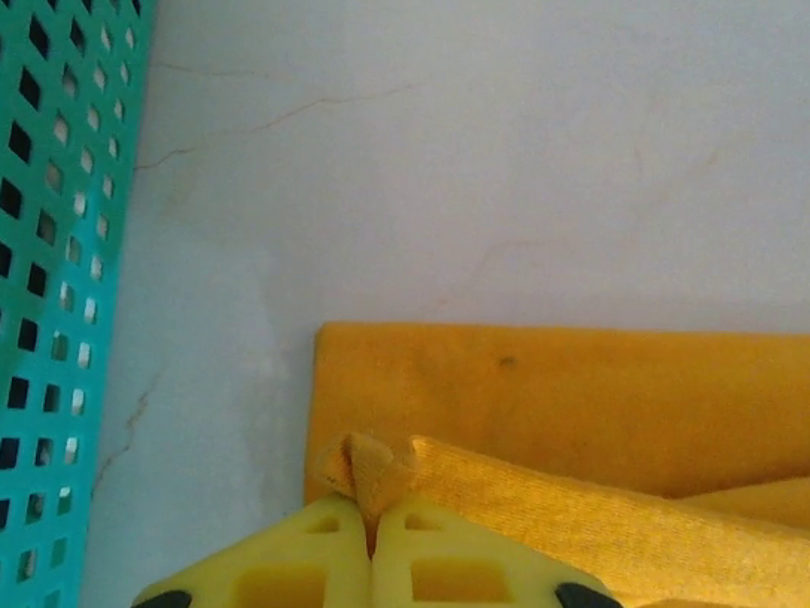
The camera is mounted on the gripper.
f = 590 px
Which is nearer the gripper: the yellow cloth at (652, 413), or the teal perforated tray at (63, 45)?
Answer:
The yellow cloth
